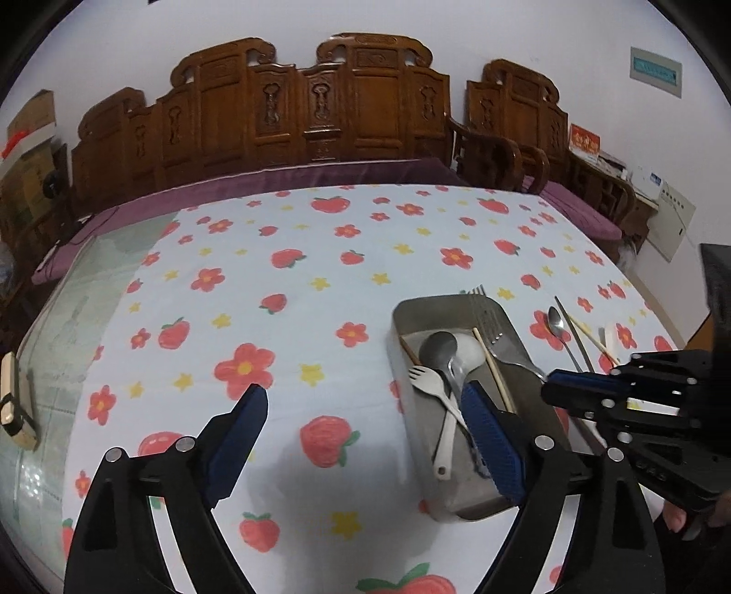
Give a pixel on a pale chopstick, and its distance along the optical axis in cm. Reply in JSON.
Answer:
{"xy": [495, 374], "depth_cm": 27.0}

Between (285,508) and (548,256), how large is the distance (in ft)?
1.849

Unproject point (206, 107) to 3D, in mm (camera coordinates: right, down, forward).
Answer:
(-717, -918, 865)

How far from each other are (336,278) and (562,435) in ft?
1.059

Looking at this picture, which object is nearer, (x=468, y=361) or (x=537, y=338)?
(x=468, y=361)

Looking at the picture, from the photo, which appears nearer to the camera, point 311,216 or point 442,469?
point 442,469

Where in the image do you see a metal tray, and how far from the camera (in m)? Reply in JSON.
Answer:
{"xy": [413, 315], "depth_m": 0.289}

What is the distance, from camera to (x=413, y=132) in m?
1.083

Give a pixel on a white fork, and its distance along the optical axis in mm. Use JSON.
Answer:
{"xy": [425, 379], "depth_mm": 244}

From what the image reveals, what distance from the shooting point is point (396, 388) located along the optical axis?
266 mm

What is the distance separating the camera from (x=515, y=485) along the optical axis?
0.062 meters

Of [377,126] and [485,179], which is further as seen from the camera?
[377,126]

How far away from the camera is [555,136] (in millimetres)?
1099

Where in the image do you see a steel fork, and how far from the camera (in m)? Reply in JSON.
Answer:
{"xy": [491, 320], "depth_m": 0.285}

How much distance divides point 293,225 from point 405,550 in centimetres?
49.4

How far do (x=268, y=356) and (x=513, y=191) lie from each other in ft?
2.790

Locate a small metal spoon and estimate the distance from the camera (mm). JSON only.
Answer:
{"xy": [555, 320], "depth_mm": 317}

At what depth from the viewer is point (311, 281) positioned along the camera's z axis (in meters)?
0.374

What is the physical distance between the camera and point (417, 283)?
1.235ft

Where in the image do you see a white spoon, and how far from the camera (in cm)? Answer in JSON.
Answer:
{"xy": [473, 354], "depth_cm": 26.7}

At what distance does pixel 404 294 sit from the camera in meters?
0.359

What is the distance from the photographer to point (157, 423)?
21.7 cm

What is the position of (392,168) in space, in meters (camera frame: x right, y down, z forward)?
(0.112, -0.579, 1.038)
